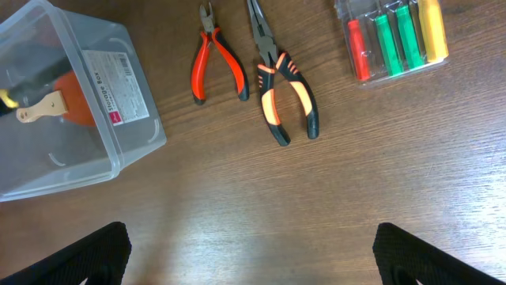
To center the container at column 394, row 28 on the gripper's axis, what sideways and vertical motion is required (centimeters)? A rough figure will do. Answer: The gripper should go 12 cm right and 7 cm up.
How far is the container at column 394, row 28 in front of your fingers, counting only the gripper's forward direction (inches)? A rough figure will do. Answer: 7 in forward.
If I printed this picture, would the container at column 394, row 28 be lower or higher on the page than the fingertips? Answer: The container at column 394, row 28 is higher in the picture.
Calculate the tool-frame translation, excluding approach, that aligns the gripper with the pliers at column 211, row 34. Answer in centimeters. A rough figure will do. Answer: Aligning the claw with the pliers at column 211, row 34 in the end effector's frame takes 4 cm left and 6 cm up.
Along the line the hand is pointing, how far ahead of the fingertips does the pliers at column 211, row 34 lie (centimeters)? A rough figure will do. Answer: Approximately 23 cm.
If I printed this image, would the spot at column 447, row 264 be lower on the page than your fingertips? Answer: Yes.
